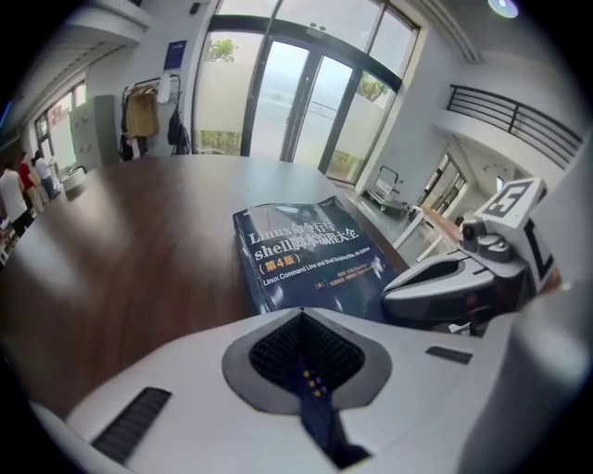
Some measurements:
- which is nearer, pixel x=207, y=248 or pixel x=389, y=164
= pixel x=207, y=248
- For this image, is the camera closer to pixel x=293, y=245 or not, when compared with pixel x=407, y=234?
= yes
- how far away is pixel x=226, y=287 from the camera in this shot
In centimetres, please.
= 15
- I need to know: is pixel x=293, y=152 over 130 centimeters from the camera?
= yes
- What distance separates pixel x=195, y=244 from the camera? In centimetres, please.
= 18
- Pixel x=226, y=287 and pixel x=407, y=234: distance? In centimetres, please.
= 149
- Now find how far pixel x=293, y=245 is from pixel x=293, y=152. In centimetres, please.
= 278
